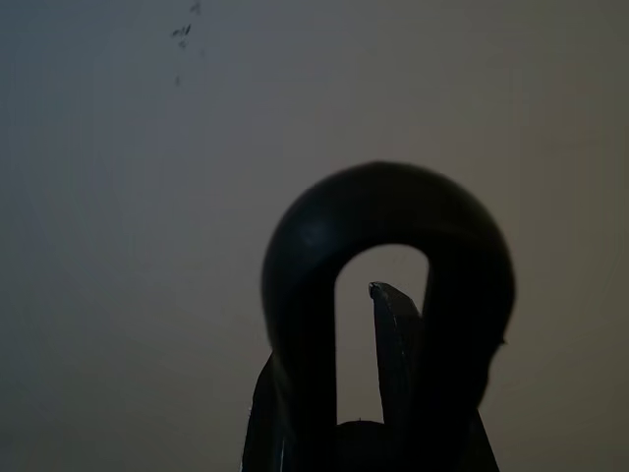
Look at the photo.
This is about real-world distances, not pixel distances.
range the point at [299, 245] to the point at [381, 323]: 3.0cm
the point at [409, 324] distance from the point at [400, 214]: 4.9cm
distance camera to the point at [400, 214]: 13.0cm
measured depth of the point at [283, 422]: 7.5cm
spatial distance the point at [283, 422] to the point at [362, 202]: 7.8cm
